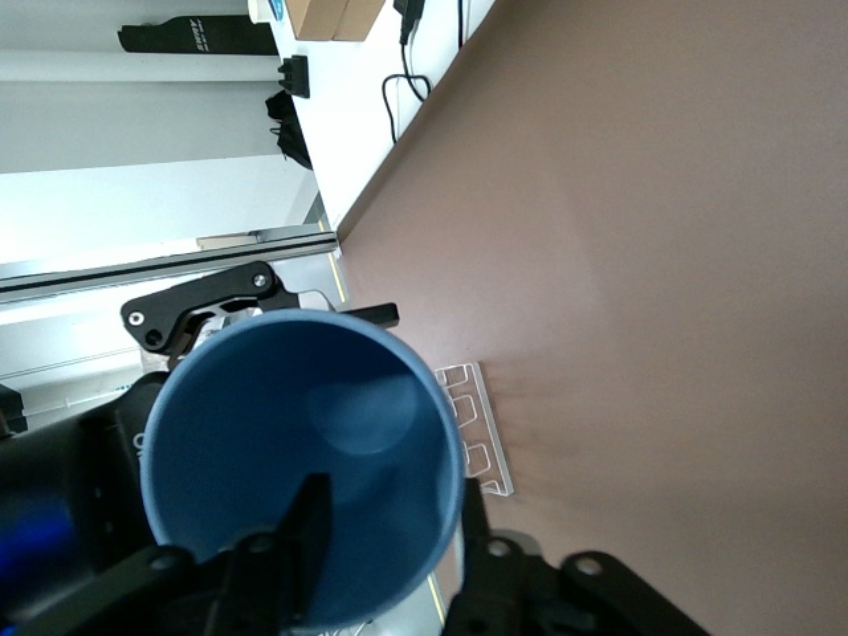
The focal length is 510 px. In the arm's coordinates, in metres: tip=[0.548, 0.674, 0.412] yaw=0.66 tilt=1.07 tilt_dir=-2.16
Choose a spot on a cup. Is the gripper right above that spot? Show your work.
Cup: pixel (306, 452)
Going straight down, the gripper lands at: (415, 497)
Gap right in the image: about -0.046 m
Gap up in the image: about -0.004 m
Image right, in the arm's axes = (cos(yaw), sin(yaw)) = (cos(0.66), sin(0.66)) = (0.790, 0.613)
Image up, in the arm's axes = (-sin(yaw), cos(yaw)) = (-0.613, 0.790)
Move = gap right * image right + gap up * image up = -0.046 * (0.790, 0.613) + (-0.004) * (-0.613, 0.790) = (-0.034, -0.031) m
Goal = tip + move = (0.548, 0.674) + (-0.034, -0.031) = (0.514, 0.643) m
Length of the move = sqrt((-0.034)^2 + (-0.031)^2) = 0.046 m
Lined up (within 0.02 m)? 0.046 >= 0.02, so no
